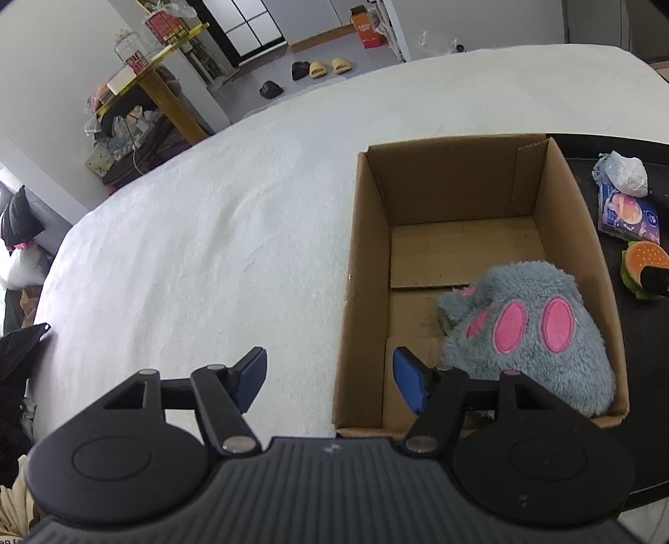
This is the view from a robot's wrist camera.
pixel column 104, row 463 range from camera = 1.7 inches
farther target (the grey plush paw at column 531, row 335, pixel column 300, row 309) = Pixel column 300, row 309
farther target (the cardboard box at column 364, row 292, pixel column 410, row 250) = Pixel column 410, row 250
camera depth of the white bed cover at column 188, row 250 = 17.9 inches
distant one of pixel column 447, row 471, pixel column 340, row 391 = Pixel column 340, row 391
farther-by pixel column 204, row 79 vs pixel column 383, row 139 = 77.7 inches
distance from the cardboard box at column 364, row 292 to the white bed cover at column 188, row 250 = 14.1 inches
